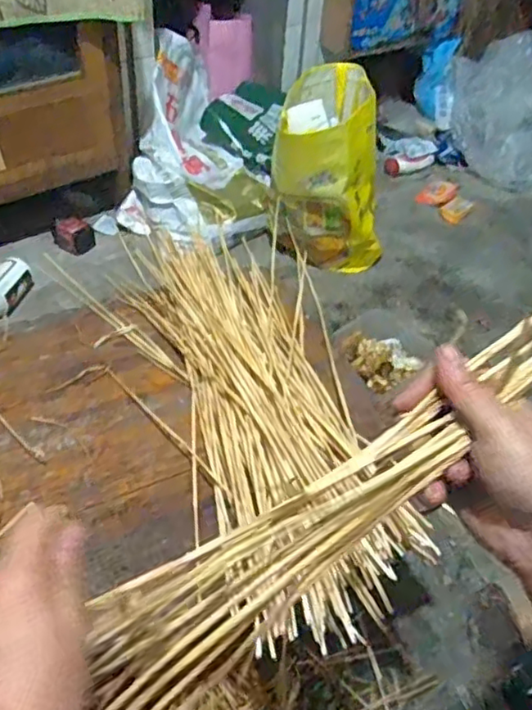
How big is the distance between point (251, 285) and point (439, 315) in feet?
1.826

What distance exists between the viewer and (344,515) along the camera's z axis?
1.147ft

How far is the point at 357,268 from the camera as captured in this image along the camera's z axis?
1.478 metres

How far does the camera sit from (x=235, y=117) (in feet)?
5.448

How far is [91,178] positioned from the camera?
146.9 cm

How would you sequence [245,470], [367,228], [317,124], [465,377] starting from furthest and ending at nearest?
[367,228] > [317,124] > [245,470] > [465,377]

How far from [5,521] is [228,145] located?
4.127ft

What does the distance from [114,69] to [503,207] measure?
1.114 metres

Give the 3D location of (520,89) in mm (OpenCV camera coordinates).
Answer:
(760, -793, 1851)

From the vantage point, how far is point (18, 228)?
1.400 metres

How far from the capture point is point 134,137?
5.074 feet

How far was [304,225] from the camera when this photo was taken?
4.546ft

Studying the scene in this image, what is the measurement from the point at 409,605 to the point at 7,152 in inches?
46.06

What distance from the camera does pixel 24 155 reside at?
1336mm

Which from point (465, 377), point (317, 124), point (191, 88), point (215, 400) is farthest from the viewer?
point (191, 88)

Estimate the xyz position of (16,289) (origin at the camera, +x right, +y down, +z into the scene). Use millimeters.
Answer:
(-519, -137, 1259)

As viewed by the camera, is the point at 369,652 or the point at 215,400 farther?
the point at 369,652

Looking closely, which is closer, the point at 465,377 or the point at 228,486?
the point at 465,377

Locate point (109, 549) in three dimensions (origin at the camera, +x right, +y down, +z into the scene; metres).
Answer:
(-0.160, 0.197, 0.635)

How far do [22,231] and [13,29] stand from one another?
440mm

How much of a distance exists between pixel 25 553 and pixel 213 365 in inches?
18.72

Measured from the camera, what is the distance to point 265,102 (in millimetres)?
1899

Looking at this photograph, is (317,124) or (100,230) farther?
(100,230)
